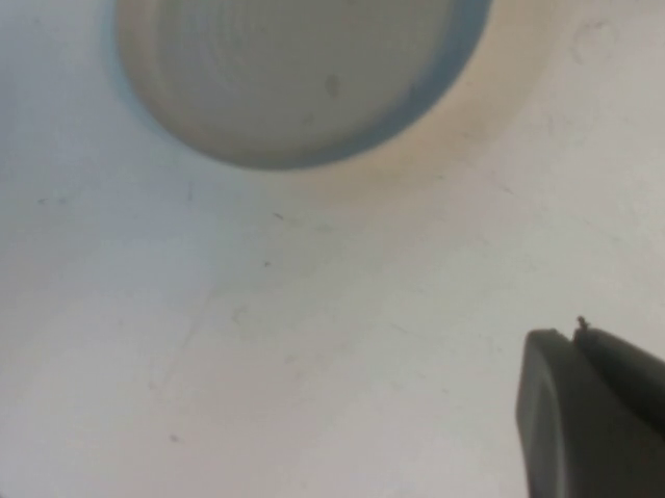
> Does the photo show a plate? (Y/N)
Y
